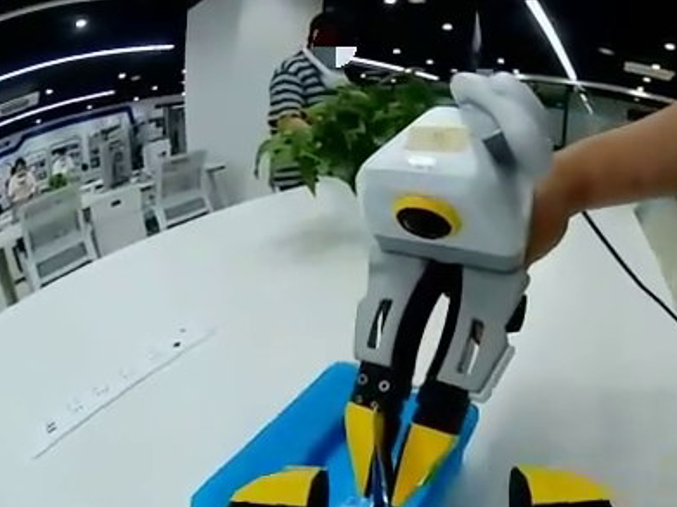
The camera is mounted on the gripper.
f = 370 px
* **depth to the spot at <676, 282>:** 6.9 feet.
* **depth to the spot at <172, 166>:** 8.3 feet.
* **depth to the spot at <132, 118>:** 15.2 feet.
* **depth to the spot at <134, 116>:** 15.2 feet.
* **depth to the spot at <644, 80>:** 12.2 feet.
